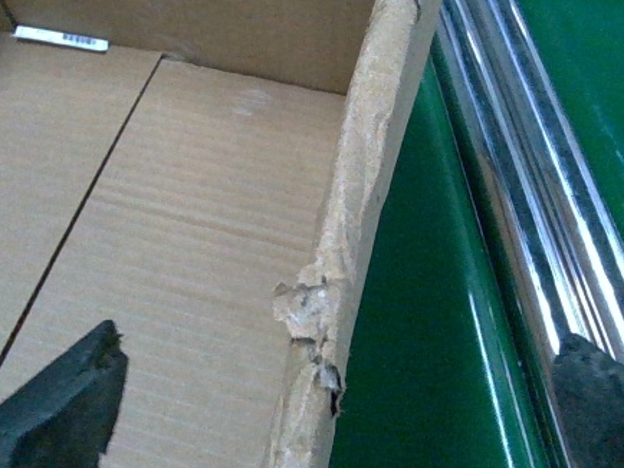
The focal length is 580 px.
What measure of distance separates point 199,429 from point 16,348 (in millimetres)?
98

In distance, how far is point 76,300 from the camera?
284 mm

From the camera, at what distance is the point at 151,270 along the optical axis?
0.963 feet

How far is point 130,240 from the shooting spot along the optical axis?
302 mm

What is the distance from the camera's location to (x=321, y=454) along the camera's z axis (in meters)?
0.077

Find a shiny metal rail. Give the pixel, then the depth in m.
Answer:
[519,185], 0.333 m

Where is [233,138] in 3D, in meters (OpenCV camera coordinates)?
(-0.046, -0.057, 0.336)

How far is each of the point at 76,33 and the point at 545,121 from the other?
30.7cm

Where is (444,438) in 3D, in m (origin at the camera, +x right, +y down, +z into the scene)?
(0.059, 0.092, 0.264)

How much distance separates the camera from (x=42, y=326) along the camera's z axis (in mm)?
276

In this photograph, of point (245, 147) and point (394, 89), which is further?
point (245, 147)

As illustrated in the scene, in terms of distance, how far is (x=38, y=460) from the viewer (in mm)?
76

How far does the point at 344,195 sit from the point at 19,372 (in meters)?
0.234

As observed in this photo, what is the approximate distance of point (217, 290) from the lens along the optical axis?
289 millimetres

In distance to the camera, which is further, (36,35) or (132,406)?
(36,35)

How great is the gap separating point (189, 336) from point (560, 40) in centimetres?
32.3

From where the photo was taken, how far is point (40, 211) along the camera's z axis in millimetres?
310

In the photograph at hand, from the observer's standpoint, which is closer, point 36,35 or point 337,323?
point 337,323
